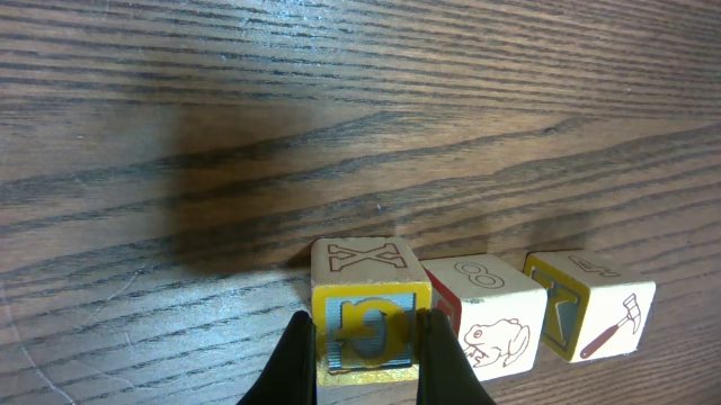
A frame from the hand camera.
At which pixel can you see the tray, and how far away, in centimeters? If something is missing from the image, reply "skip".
skip

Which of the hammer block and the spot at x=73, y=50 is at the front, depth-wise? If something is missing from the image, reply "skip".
the spot at x=73, y=50

